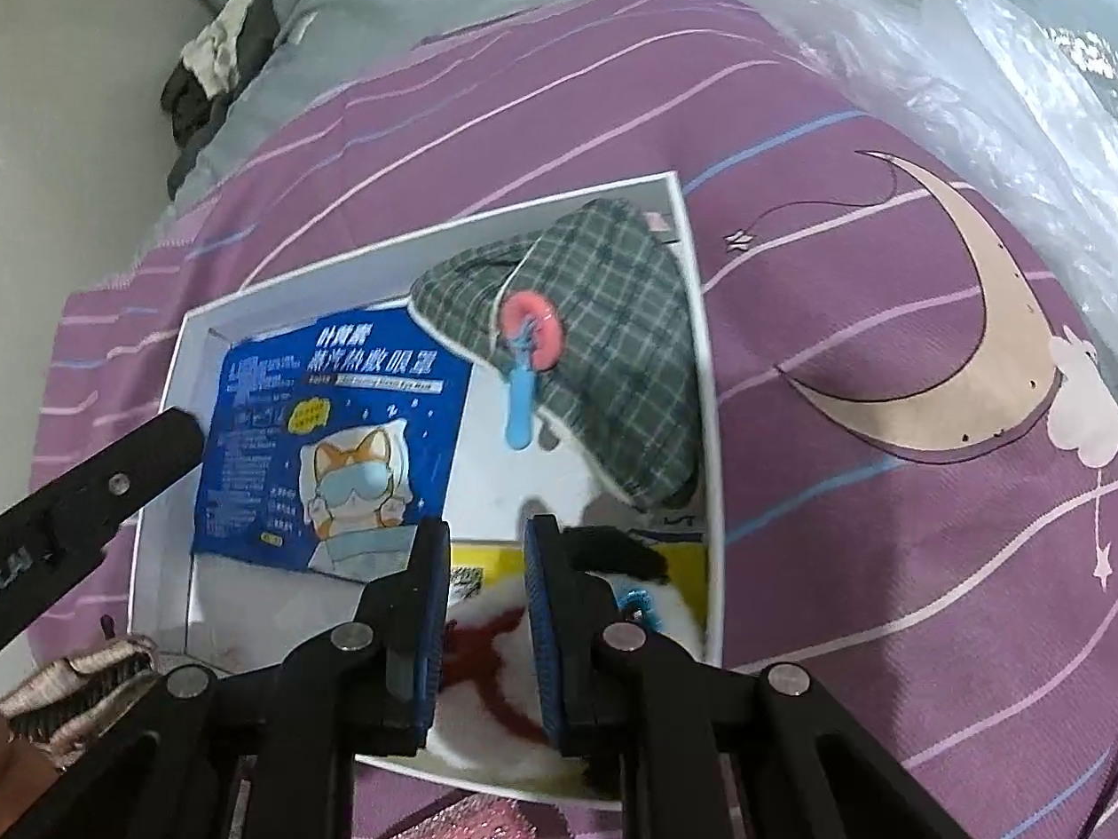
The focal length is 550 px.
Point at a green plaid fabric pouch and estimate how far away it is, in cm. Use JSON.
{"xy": [621, 390], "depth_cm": 14.3}
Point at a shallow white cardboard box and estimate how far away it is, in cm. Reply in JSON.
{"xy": [227, 614], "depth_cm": 23.2}
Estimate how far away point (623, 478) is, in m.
0.140
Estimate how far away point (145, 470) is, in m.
0.122
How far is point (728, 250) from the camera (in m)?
0.174
